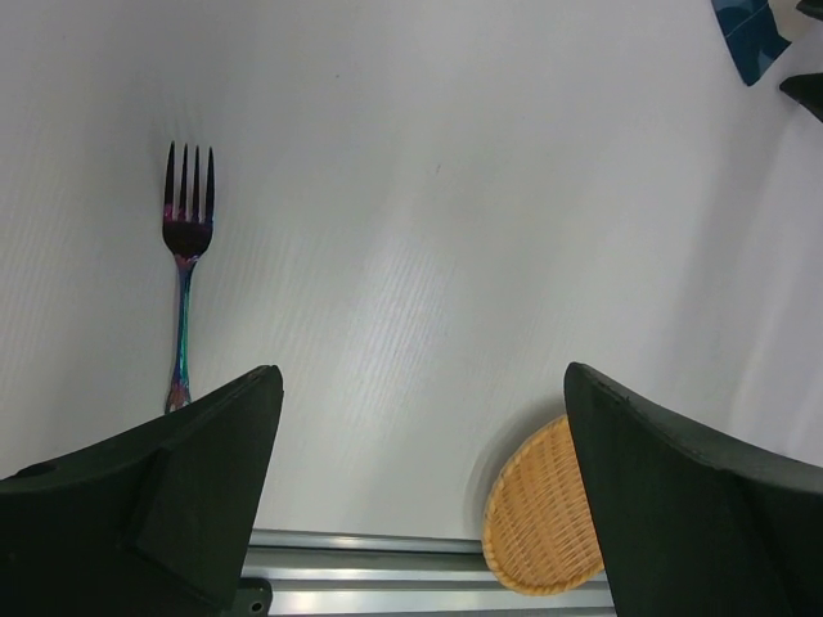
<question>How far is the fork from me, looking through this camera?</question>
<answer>about 283 mm</answer>
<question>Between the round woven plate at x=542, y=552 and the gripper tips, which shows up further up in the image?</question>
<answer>the gripper tips</answer>
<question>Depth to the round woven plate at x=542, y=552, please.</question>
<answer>about 445 mm</answer>
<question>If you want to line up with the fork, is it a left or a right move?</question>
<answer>left</answer>
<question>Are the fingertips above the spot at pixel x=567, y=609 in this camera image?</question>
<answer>yes</answer>
